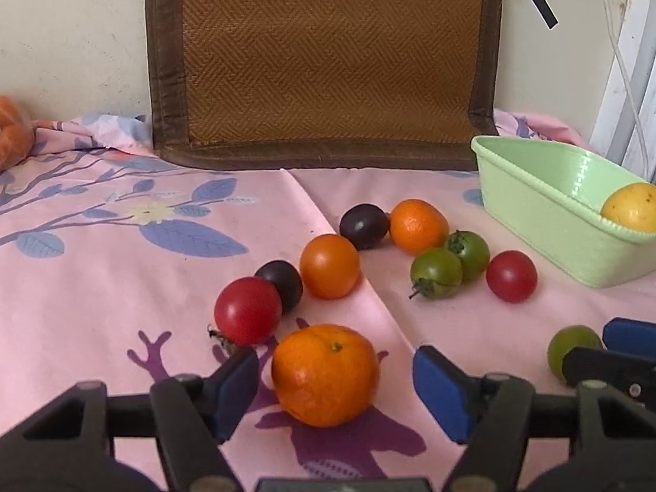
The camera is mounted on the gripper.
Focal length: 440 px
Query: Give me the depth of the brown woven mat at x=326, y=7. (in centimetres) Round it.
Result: 39 centimetres
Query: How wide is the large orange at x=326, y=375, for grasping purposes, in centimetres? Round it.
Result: 4 centimetres
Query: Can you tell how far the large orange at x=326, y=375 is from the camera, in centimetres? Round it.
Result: 14 centimetres
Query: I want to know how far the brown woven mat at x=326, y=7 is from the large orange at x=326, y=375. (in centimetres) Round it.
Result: 38 centimetres
